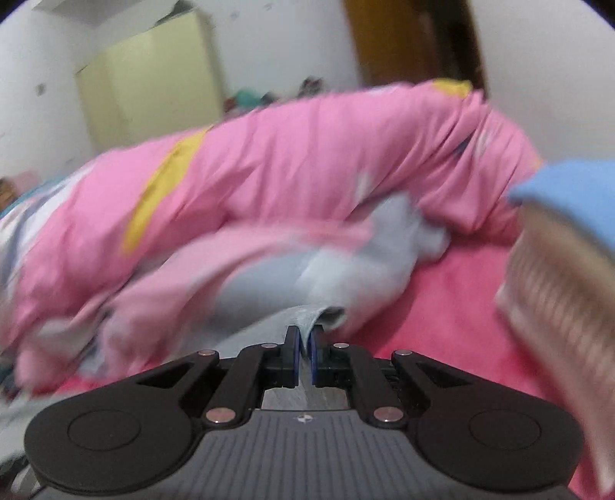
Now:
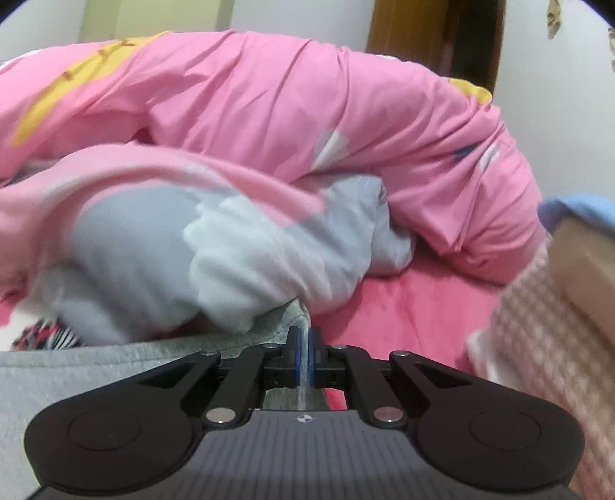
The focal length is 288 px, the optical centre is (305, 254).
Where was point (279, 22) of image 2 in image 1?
[264, 53]
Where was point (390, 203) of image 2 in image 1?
[419, 208]
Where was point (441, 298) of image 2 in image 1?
[478, 267]
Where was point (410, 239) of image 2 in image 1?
[444, 228]
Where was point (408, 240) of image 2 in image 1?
[440, 232]
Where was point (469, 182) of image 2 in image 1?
[472, 171]
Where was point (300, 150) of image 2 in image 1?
[344, 196]
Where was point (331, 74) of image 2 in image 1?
[345, 130]
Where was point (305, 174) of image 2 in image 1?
[353, 210]
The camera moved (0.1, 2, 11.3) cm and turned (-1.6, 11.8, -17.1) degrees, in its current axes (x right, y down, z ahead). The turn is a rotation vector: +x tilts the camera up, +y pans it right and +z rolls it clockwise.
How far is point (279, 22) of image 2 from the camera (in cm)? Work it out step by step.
Match in image 1: (264, 53)
Lens distortion: too large to triangulate
Depth by eye ≈ 153.6 cm
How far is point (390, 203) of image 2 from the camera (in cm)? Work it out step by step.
Match in image 1: (419, 208)
Lens distortion: too large to triangulate
Depth by eye ≈ 32.6 cm
